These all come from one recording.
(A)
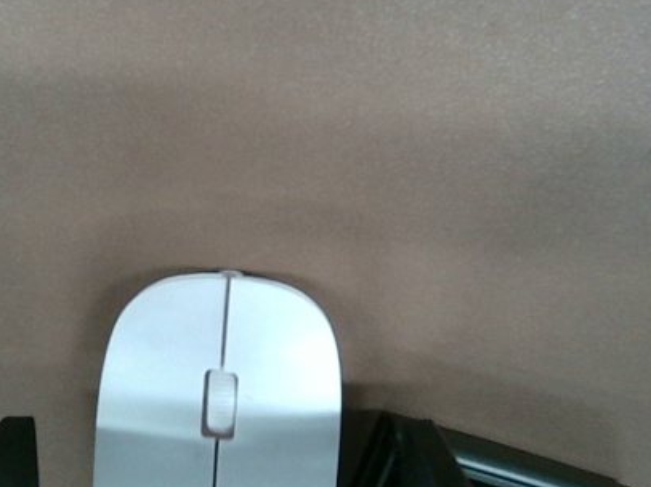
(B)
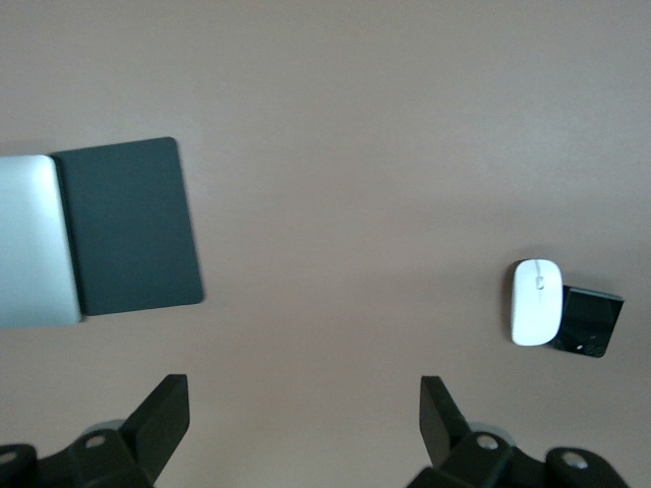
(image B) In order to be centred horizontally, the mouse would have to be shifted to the left.
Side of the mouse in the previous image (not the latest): left.
